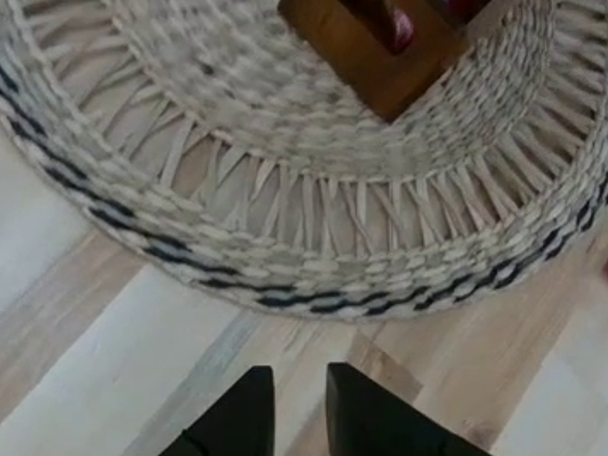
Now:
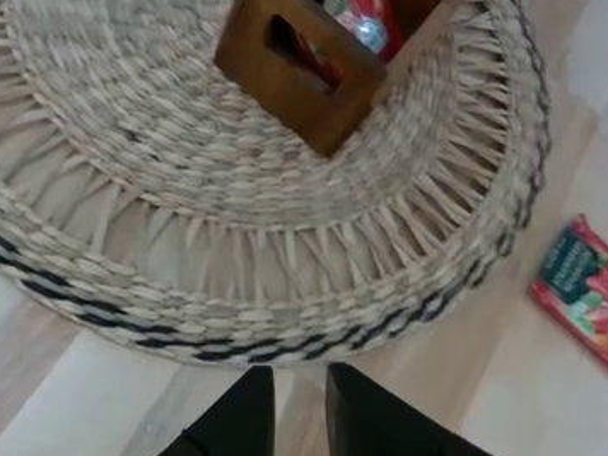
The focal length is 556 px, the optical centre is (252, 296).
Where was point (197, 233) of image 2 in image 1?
[268, 176]
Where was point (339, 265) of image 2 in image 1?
[409, 222]
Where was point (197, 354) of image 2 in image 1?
[259, 299]
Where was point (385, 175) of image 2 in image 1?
[466, 133]
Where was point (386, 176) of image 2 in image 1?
[467, 135]
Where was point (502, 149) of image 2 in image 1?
[594, 116]
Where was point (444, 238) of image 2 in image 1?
[523, 204]
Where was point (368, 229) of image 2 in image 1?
[442, 188]
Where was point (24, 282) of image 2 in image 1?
[92, 210]
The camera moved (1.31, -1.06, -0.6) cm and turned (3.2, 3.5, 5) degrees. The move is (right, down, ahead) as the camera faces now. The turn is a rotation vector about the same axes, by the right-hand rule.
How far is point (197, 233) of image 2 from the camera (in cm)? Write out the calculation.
In image 1: (268, 176)
Lens distortion: small
With the camera's turn undone = (268, 176) rotated by (-3.2, -3.5, -5) degrees = (225, 209)
Shift in x = 225 - 197 = 28 px
Pixels from centre = 225 - 252 = -27 px
Depth = (focal length * move right - pixels from centre * move ahead) / shift = (556 * 1.31 - (-27) * (-0.6)) / 28 = (728.36 - 16.2) / 28 = 712.16 / 28 = 25.4 cm
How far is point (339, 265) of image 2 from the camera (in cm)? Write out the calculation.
In image 1: (409, 222)
Lens distortion: small
With the camera's turn undone = (409, 222) rotated by (-3.2, -3.5, -5) degrees = (367, 243)
Shift in x = 367 - 339 = 28 px
Pixels from centre = 367 - 252 = 115 px
Depth = (focal length * move right - pixels from centre * move ahead) / shift = (556 * 1.31 - 115 * (-0.6)) / 28 = (728.36 - (-69)) / 28 = 797.36 / 28 = 28.5 cm
